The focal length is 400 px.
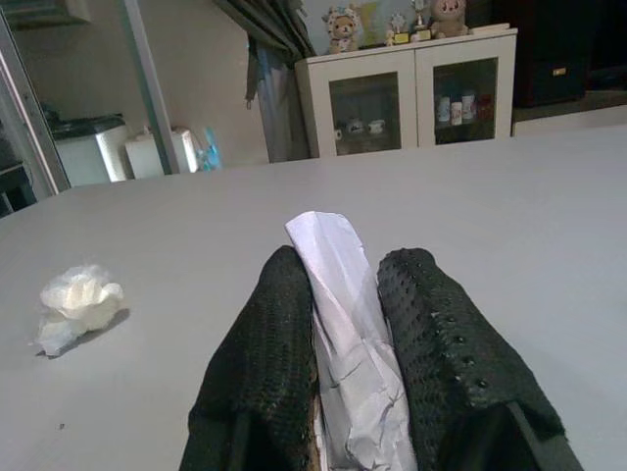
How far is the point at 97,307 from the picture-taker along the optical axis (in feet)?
0.895

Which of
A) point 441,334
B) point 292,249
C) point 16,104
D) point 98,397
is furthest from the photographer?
point 16,104

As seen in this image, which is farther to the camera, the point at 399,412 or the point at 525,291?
the point at 525,291

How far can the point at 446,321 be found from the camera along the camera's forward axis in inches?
2.51

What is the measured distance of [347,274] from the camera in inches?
3.57

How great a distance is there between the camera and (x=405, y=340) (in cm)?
7.1

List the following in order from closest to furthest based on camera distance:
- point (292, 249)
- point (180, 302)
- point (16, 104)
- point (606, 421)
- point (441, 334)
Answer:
point (441, 334) < point (292, 249) < point (606, 421) < point (180, 302) < point (16, 104)

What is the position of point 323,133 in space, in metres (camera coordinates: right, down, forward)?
(0.023, -0.331, 1.280)

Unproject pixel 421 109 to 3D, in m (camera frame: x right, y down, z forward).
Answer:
(0.343, -0.415, 1.293)

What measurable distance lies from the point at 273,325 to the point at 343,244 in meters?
0.040

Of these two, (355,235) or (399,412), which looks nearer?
(399,412)

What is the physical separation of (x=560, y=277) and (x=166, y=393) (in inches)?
10.14

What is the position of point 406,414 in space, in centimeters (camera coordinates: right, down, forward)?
(1.5, 2.9, 6.5)

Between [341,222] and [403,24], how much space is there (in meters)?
1.542

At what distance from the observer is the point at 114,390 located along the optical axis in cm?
22.6

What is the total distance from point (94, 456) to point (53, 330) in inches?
4.33

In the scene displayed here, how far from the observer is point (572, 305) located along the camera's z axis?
0.237m

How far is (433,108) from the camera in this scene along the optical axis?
1297mm

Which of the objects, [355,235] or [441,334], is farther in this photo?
[355,235]

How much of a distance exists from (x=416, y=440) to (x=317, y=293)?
3.3 cm

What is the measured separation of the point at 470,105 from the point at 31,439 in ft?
4.773

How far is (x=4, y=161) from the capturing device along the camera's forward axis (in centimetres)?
120.4

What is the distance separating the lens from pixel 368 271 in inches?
3.84
